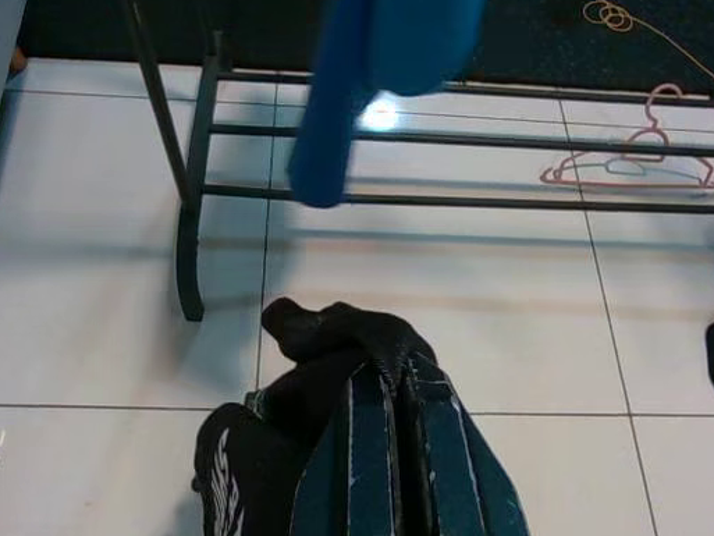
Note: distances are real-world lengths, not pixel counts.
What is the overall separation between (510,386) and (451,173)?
382mm

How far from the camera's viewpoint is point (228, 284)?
0.870 metres

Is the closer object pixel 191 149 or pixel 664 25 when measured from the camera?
pixel 191 149

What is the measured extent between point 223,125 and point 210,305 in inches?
11.42

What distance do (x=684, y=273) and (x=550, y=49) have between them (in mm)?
519

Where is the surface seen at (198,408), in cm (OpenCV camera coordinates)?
(-22.1, 19.7, 79.2)

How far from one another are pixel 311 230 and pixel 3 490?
550mm

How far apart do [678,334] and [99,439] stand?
905mm

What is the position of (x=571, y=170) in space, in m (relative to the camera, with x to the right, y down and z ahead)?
(0.393, -0.178, 1.041)

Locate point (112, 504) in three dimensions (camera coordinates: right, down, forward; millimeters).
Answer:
(-317, 306, 732)

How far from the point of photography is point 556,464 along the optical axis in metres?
0.831

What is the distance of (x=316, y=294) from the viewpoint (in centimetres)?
88.1

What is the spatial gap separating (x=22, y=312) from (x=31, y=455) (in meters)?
0.203

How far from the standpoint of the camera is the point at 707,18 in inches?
49.54

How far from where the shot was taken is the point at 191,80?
1047mm

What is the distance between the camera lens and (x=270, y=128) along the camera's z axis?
3.035 ft

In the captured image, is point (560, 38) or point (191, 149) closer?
point (191, 149)

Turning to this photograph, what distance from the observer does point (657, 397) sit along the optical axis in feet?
2.933

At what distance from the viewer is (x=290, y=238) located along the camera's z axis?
0.915m

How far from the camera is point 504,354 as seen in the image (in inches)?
34.84

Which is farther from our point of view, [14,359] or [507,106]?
[507,106]
